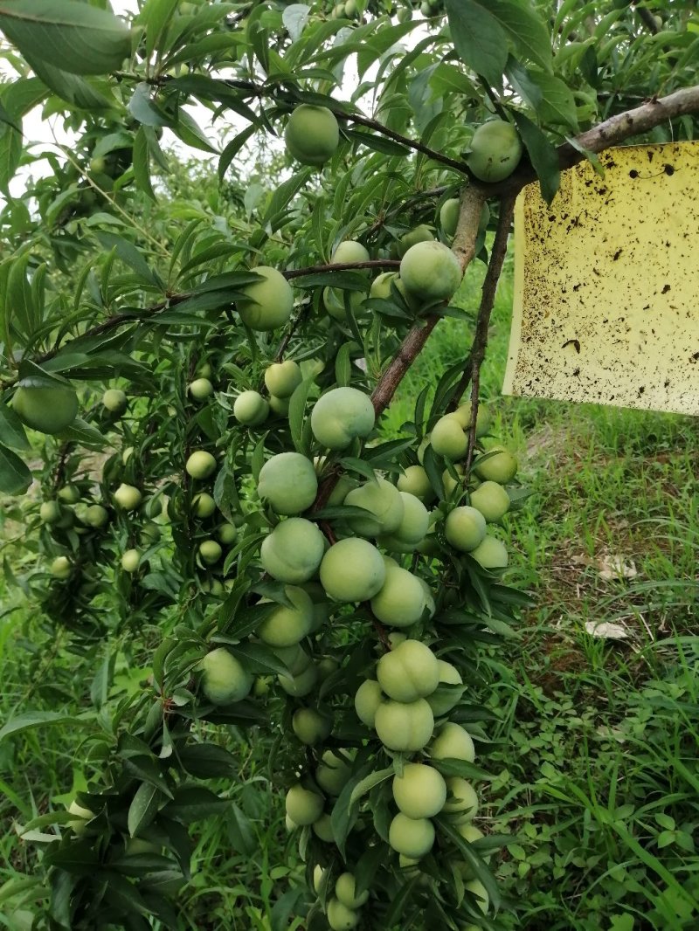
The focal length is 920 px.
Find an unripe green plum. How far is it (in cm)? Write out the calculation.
Location: (293, 550)
Endpoints: (273, 577), (314, 524)
Apparent span = √((314 - 273)² + (577 - 524)²) = 67 px
Physical span ≈ 3.7 cm
Distance from the camera = focal length × physical span / apparent span = 920 × 3.7 / 67 = 50.8 cm
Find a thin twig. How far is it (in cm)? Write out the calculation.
Location: (486, 319)
Endpoints: (465, 473), (506, 197)
Apparent span = √((506 - 465)² + (473 - 197)²) = 279 px
Physical span ≈ 20.2 cm
Distance from the camera = focal length × physical span / apparent span = 920 × 20.2 / 279 = 66.6 cm
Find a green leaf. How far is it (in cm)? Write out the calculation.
Location: (540, 155)
Endpoints: (515, 110), (556, 194)
Apparent span = √((556 - 515)² + (194 - 110)²) = 93 px
Physical span ≈ 6.3 cm
Distance from the camera = focal length × physical span / apparent span = 920 × 6.3 / 93 = 62.3 cm
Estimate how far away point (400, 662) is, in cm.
53.7
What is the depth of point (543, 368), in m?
0.781
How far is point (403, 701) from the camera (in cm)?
54.6
